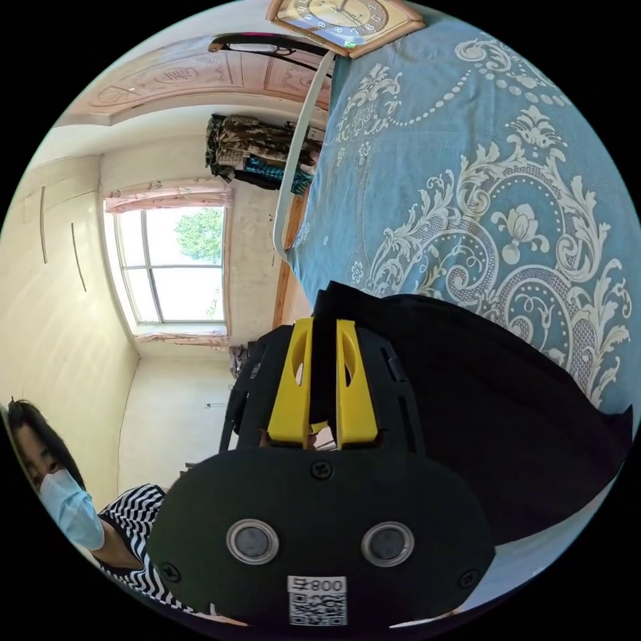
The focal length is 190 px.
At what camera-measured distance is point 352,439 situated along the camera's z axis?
59 millimetres

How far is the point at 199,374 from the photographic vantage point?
3.300 m

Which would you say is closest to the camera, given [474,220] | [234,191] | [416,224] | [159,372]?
[474,220]

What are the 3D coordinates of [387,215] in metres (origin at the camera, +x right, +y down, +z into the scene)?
(0.100, -0.171, 0.249)

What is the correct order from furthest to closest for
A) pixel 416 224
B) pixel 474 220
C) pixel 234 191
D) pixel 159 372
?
1. pixel 159 372
2. pixel 234 191
3. pixel 416 224
4. pixel 474 220

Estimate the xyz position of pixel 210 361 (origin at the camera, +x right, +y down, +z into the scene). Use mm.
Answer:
(-2462, 768, 3632)

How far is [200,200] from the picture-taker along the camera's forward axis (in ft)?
5.841

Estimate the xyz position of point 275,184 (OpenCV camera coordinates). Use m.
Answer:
(-0.523, -1.559, 1.677)

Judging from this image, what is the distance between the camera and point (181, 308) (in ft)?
9.902

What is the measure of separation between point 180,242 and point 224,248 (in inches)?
29.62

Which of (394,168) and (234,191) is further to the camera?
(234,191)

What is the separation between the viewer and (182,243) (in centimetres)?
222.9

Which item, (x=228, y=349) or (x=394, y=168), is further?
(x=228, y=349)

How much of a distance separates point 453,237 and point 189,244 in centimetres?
327.0

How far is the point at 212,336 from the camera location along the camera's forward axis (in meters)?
3.261

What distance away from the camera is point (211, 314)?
130.82 inches

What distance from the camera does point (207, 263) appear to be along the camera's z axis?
8.549ft

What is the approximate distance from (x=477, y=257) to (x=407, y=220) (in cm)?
11.5

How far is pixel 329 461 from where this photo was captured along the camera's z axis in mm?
47

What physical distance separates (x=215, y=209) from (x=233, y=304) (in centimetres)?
164.8

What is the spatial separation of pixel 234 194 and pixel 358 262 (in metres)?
2.577

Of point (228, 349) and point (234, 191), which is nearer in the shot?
point (234, 191)

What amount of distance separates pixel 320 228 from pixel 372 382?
0.489m
